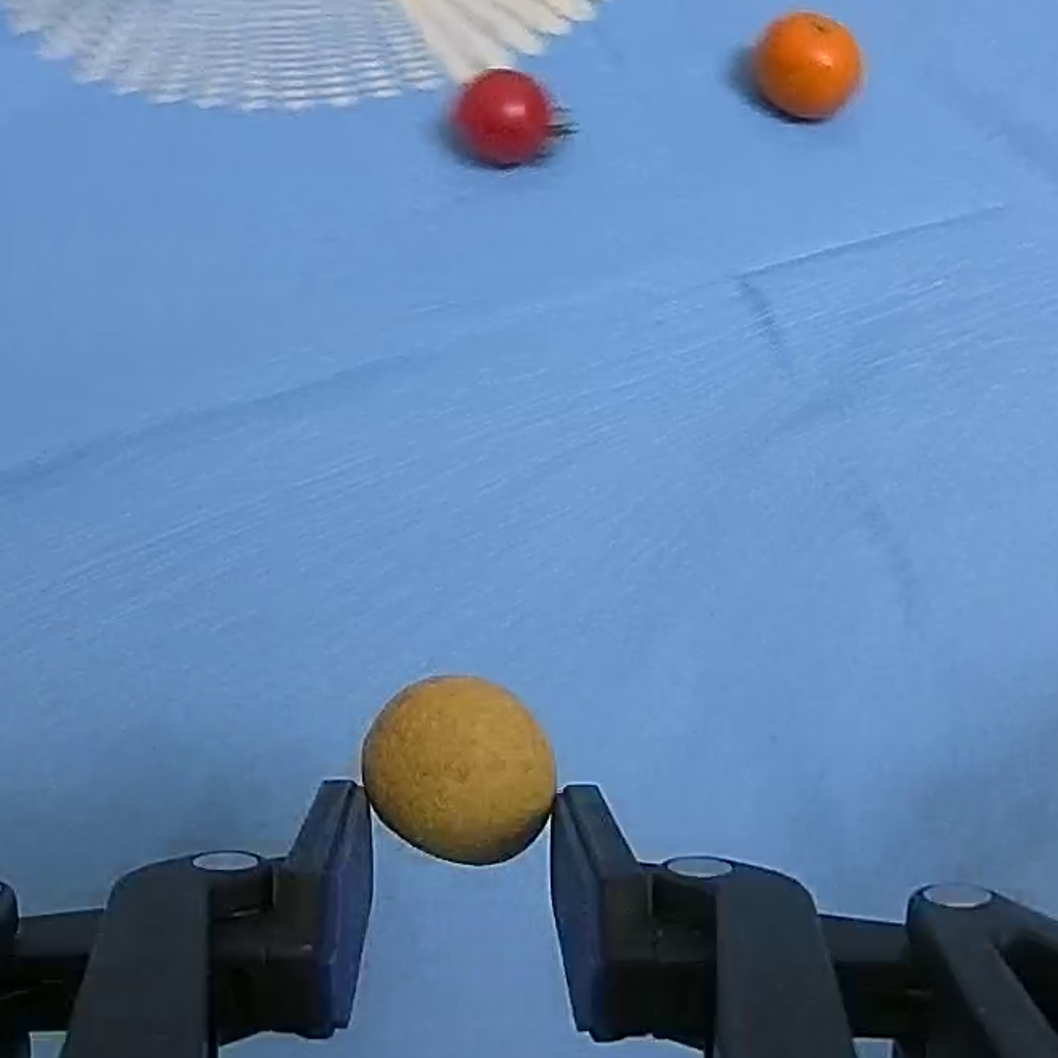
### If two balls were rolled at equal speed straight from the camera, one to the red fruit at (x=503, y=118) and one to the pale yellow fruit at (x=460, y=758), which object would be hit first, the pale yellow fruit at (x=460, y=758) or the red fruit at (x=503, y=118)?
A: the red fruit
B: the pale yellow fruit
B

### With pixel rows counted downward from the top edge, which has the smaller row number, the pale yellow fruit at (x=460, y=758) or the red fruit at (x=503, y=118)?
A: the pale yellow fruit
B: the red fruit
B

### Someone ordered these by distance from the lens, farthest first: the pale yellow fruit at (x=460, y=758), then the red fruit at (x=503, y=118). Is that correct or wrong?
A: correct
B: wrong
B

